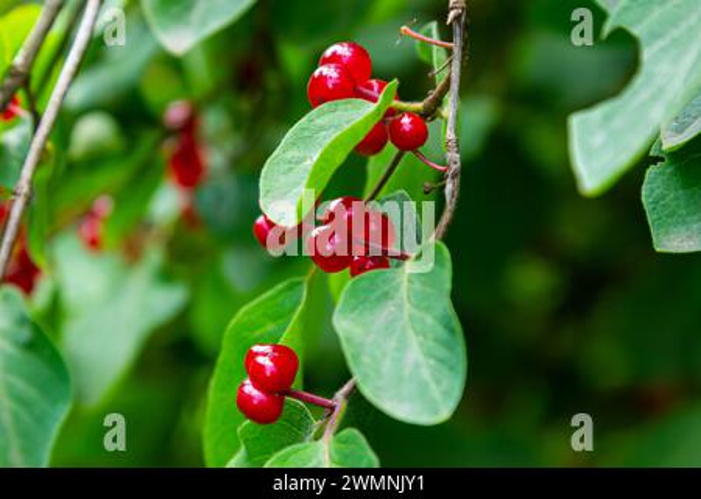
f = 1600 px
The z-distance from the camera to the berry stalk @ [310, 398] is 0.24 meters.
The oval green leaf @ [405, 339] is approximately 0.02 meters in width.
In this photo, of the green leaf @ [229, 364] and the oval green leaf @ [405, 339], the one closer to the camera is the oval green leaf.
